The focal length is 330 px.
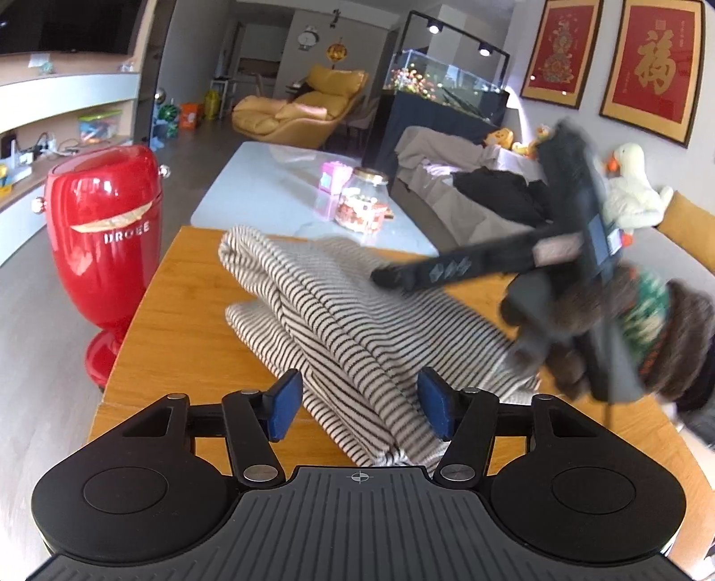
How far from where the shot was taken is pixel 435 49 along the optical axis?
3184 millimetres

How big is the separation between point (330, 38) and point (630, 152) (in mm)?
5517

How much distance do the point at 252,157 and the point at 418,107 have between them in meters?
1.567

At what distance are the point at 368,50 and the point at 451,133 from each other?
3960 mm

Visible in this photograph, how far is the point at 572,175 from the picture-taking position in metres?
0.145

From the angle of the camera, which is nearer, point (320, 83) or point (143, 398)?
point (143, 398)

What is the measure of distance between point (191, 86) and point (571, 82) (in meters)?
4.745

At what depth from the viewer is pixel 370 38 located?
4.675m

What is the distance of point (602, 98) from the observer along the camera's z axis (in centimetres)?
143.9

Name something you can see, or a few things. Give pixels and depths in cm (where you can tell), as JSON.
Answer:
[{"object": "orange wooden table", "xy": [179, 326], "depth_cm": 23.8}, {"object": "folded black-and-white striped knit garment", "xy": [353, 322]}]

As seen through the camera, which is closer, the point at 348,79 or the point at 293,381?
the point at 293,381

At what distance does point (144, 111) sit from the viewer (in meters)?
2.038

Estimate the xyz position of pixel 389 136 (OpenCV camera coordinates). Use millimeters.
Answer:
(232, -1206, 2337)

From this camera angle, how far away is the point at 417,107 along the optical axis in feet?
7.315

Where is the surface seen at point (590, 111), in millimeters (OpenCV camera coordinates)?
(1532, -1221, 1565)

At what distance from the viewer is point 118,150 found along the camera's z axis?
520 mm

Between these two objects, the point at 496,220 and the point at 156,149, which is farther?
the point at 156,149

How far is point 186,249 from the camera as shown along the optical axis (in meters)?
0.332
